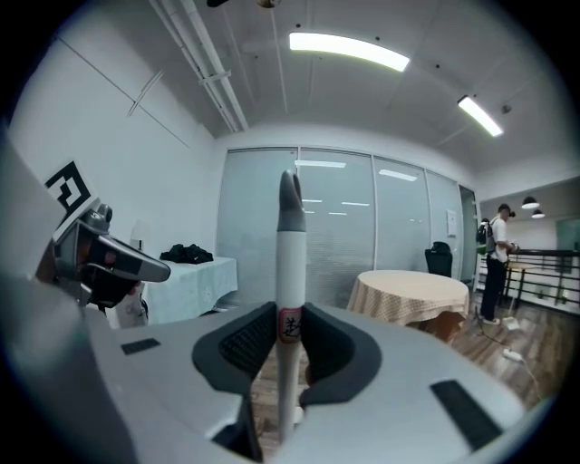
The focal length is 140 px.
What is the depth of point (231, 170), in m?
1.784
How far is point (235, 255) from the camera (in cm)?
173.8
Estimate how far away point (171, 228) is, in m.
1.239
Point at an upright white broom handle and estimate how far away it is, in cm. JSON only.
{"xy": [290, 273], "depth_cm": 9.4}
